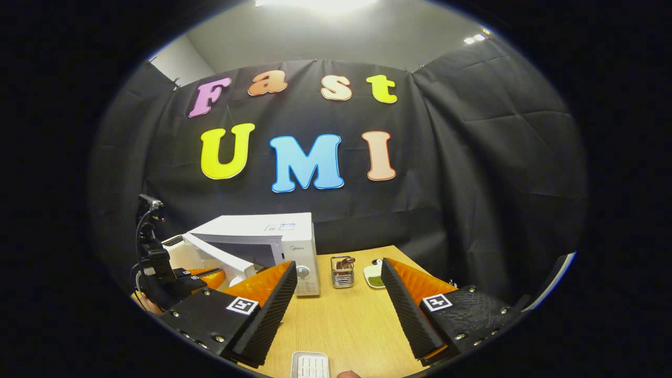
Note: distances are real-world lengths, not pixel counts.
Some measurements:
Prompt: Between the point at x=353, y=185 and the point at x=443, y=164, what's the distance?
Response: about 56.5 cm

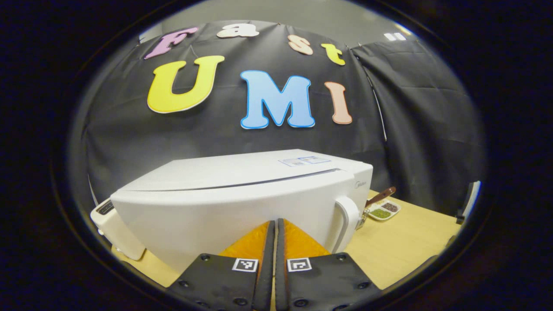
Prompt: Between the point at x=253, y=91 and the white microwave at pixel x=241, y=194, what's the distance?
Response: about 54.2 cm

